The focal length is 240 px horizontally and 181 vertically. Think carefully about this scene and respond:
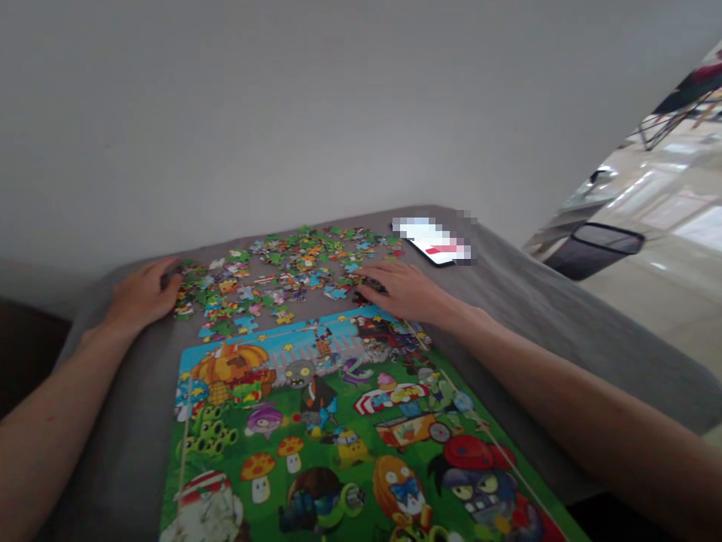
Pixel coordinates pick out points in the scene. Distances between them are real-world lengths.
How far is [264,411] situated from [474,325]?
239 millimetres

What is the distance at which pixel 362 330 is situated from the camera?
312 millimetres

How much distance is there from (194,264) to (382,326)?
332mm

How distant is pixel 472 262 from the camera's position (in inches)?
16.24

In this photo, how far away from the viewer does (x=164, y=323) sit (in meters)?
0.29

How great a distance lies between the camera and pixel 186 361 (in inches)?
10.20

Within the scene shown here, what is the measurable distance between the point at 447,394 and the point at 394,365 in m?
0.06

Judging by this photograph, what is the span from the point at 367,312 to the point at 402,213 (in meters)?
0.30

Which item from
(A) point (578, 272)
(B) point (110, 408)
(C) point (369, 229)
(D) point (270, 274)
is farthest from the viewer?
(A) point (578, 272)

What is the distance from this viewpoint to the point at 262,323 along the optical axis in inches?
12.26

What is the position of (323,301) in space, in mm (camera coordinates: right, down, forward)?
(-55, 58, 344)

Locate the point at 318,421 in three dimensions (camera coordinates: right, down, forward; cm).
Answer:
(-4.1, 19.4, 22.9)

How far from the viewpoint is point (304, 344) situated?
0.29m

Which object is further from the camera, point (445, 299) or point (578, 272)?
point (578, 272)

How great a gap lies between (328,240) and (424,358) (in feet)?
0.96

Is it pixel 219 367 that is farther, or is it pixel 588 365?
pixel 588 365

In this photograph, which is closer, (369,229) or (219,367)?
(219,367)

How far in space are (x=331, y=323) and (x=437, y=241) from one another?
0.862 feet

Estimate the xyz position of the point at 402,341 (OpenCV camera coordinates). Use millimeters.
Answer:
(49, 114, 304)

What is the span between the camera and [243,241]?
424 mm

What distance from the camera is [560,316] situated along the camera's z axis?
34.1 cm

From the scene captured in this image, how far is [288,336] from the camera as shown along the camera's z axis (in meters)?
0.30

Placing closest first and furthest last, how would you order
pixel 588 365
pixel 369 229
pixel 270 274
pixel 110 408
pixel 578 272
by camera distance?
1. pixel 110 408
2. pixel 588 365
3. pixel 270 274
4. pixel 369 229
5. pixel 578 272
